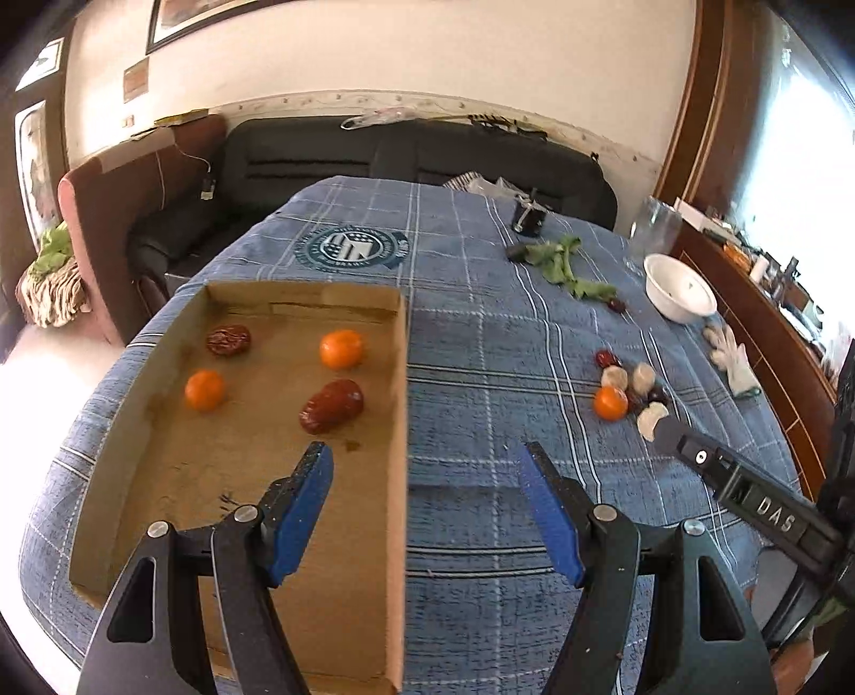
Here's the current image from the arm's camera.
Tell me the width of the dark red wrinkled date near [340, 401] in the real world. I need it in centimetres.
2.6cm
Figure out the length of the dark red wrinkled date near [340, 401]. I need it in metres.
0.047m
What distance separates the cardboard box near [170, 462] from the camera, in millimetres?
175mm
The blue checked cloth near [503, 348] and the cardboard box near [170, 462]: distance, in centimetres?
30.6cm
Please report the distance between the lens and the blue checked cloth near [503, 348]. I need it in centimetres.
31.5cm
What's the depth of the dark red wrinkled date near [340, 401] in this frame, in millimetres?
214mm
